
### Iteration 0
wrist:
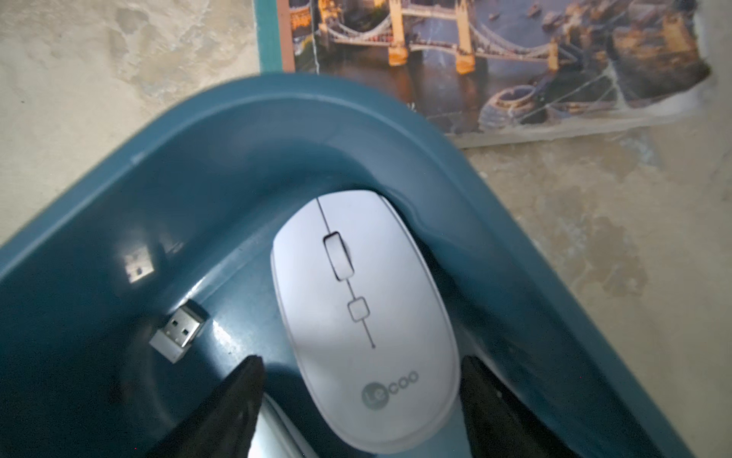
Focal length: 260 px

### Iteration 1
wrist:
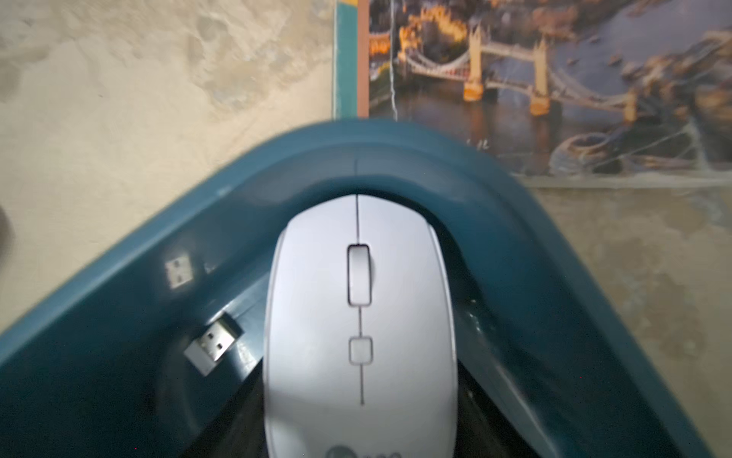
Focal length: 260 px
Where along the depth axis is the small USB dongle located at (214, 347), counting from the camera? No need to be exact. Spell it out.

twelve centimetres

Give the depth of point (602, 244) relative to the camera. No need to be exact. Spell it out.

twelve centimetres

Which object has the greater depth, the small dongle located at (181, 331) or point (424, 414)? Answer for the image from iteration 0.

the small dongle located at (181, 331)

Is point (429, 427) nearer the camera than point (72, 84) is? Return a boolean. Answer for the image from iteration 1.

true

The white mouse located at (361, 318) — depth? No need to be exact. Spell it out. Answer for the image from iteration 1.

seven centimetres

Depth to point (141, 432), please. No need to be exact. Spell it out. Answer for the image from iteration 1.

ten centimetres

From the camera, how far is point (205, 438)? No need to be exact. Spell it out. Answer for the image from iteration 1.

six centimetres

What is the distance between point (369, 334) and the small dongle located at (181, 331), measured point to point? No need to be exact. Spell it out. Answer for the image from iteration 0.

nine centimetres

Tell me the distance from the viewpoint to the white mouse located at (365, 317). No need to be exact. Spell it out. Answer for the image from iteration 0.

nine centimetres

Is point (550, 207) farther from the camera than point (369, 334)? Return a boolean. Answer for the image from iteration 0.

true

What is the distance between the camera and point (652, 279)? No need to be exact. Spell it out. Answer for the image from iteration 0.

twelve centimetres

